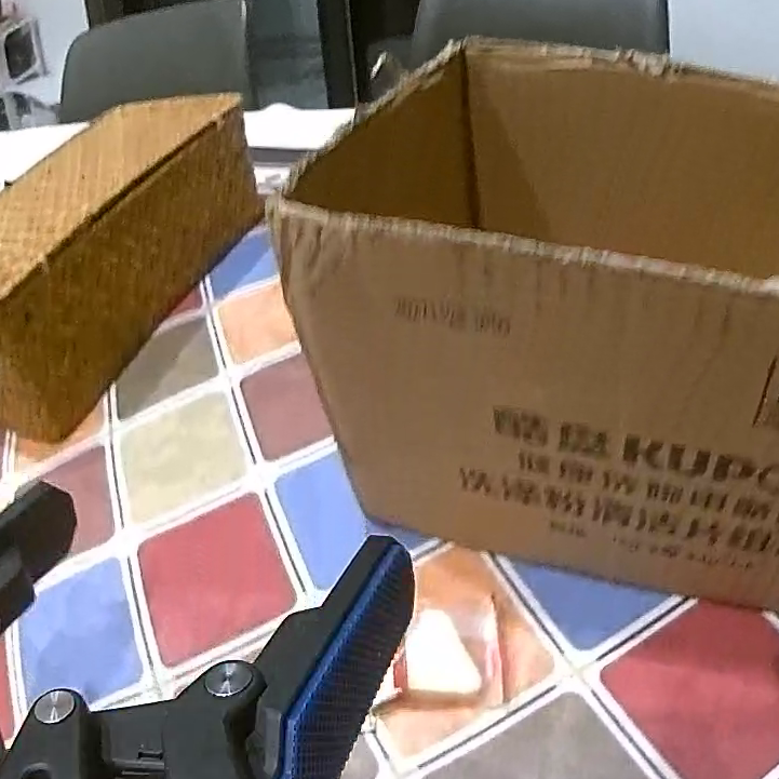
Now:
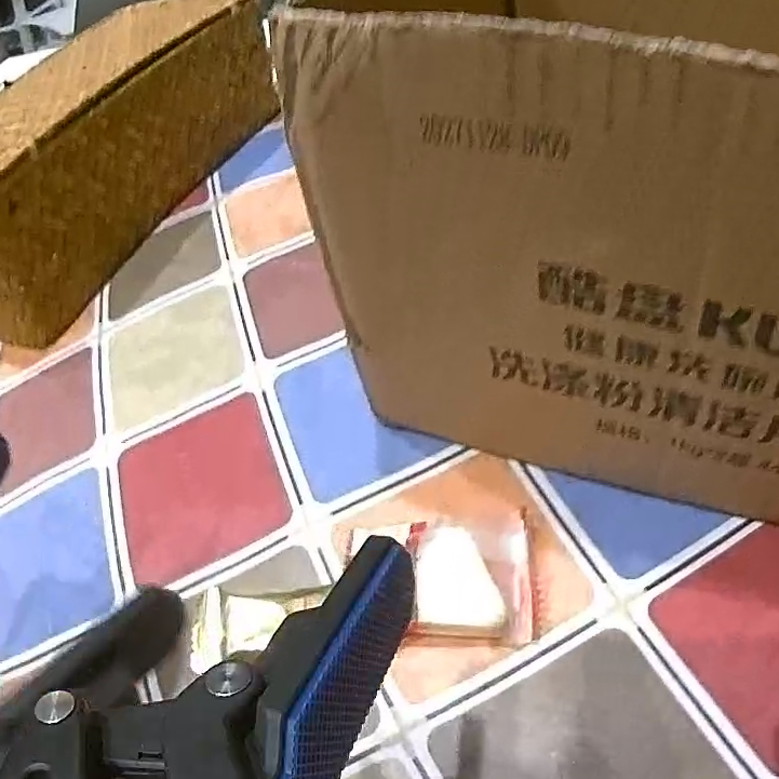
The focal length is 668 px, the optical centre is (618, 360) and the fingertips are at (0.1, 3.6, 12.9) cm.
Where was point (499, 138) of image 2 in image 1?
[456, 317]
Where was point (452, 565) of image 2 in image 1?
[435, 641]
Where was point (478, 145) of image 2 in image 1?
[440, 321]
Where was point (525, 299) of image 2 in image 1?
[485, 433]
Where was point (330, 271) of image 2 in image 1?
[322, 398]
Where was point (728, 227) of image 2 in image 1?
[637, 384]
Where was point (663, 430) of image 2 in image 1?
[604, 530]
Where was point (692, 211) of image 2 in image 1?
[608, 373]
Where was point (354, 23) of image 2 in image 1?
[337, 223]
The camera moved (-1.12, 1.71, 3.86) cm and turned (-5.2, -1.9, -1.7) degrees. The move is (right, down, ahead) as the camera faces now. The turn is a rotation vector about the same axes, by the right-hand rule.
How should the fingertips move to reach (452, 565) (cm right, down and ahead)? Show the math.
In image 1: (435, 641)
Lens distortion: too large to triangulate
Depth ≈ 18.4 cm
Right of the camera ≈ -4.9 cm
Down from the camera ≈ 6.0 cm
Offset = (right, down, depth) - fingertips = (-4.9, 6.0, 18.4) - (0.1, 3.6, 12.9) = (-5.0, 2.4, 5.5) cm
Would the fingertips close on that exact spot? no
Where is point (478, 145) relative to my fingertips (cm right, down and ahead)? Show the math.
In image 1: (440, 321)
Lens distortion: too large to triangulate
Depth ≈ 12.8 cm
Right of the camera ≈ -2.8 cm
Down from the camera ≈ -4.4 cm
Offset = (right, down, depth) - fingertips = (-2.8, -4.4, 12.8) - (0.1, 3.6, 12.9) = (-2.9, -8.0, -0.1) cm
Would the fingertips close on that exact spot? no
